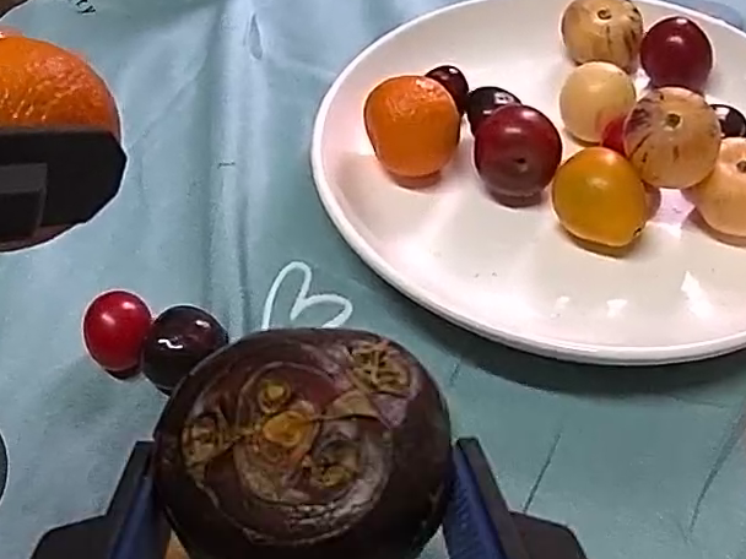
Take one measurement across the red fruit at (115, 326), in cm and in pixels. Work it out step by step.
Real size ≈ 3.3 cm
Endpoints: (103, 368), (126, 292)
Size in the image = √((126 − 103)² + (368 − 292)²) = 79 px
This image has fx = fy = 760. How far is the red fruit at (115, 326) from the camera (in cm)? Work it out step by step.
Depth = focal length × real size / size in the image = 760 × 3.3 / 79 = 31.7 cm
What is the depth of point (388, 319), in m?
0.30
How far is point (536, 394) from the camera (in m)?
0.26
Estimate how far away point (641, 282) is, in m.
0.28
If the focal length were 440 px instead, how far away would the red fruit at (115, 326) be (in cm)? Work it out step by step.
Depth = focal length × real size / size in the image = 440 × 3.3 / 79 = 18.4 cm
